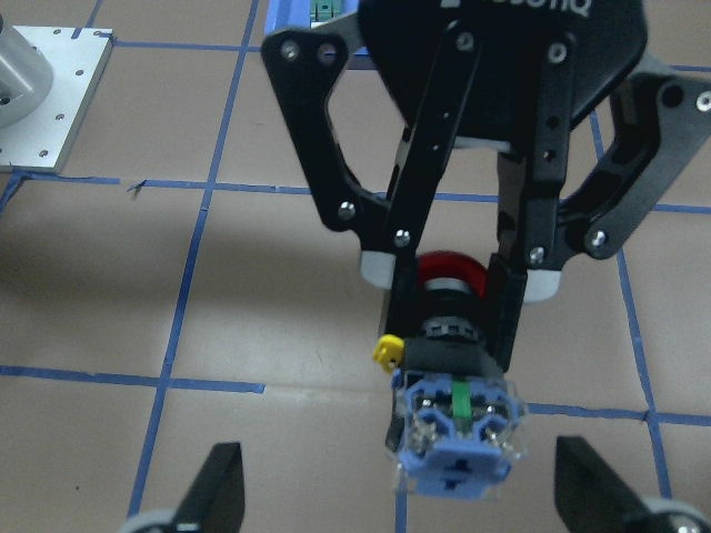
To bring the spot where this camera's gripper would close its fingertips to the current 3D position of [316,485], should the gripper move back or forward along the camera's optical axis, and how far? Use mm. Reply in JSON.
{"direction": "forward", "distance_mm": 308}

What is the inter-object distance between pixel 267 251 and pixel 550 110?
46.4 cm

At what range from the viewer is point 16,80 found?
63.9cm

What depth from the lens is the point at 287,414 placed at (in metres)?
0.498

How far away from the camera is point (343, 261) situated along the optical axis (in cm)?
57.6

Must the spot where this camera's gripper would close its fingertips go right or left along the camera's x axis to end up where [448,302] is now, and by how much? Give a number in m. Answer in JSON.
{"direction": "right", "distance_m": 0.020}

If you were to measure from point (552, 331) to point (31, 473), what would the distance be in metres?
0.525

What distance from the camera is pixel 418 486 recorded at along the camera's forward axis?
0.162 meters

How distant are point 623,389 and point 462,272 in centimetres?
40.1

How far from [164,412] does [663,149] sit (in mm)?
482

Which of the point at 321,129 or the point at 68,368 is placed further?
the point at 68,368

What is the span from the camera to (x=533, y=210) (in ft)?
0.536

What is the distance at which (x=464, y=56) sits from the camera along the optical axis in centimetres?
14.4

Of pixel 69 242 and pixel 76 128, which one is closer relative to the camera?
pixel 69 242

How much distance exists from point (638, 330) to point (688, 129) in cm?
43.8

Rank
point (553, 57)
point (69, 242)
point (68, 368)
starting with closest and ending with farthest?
point (553, 57), point (68, 368), point (69, 242)

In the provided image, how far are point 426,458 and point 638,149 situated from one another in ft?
0.383

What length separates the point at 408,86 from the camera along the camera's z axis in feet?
0.502

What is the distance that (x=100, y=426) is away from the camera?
1.625 ft

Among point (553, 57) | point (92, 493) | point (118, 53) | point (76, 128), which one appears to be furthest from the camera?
point (118, 53)

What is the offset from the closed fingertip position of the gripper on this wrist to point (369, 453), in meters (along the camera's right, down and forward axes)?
(-0.004, 0.118, 0.321)

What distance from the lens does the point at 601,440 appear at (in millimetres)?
483

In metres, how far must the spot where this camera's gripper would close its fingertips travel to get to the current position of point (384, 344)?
0.036

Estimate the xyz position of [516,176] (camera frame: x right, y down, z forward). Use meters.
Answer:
(0.050, -0.028, 0.166)

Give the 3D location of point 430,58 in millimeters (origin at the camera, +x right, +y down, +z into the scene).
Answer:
(20, -60, 149)

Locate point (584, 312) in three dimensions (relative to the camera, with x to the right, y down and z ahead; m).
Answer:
(0.236, 0.053, 0.543)

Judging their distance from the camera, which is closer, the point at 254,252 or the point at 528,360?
the point at 528,360
